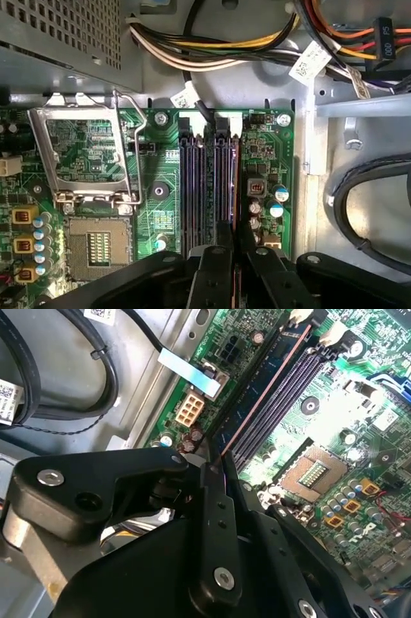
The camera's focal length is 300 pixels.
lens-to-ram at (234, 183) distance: 161 mm
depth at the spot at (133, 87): 166 mm
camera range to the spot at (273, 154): 178 mm
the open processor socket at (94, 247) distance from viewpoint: 188 mm
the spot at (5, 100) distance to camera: 188 mm
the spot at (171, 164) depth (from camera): 180 mm
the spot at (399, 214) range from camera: 196 mm
